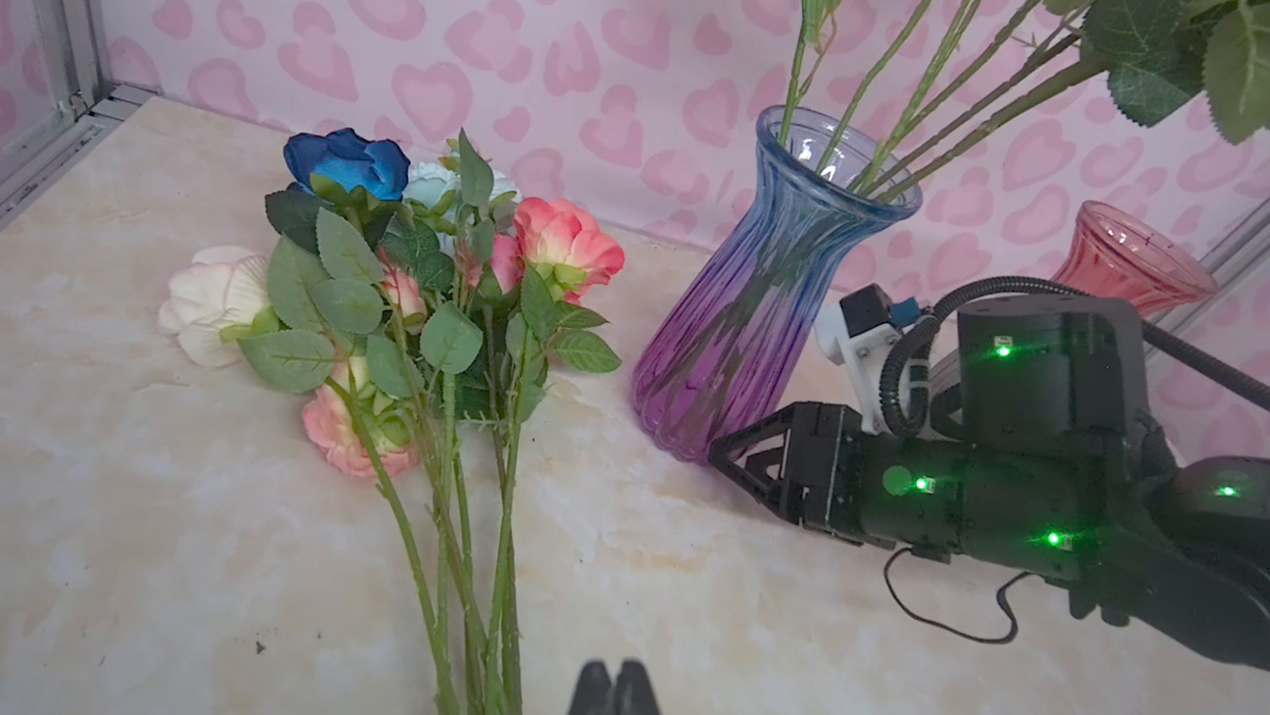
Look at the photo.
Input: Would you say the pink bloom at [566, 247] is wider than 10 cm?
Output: no
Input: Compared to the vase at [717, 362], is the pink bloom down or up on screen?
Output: up
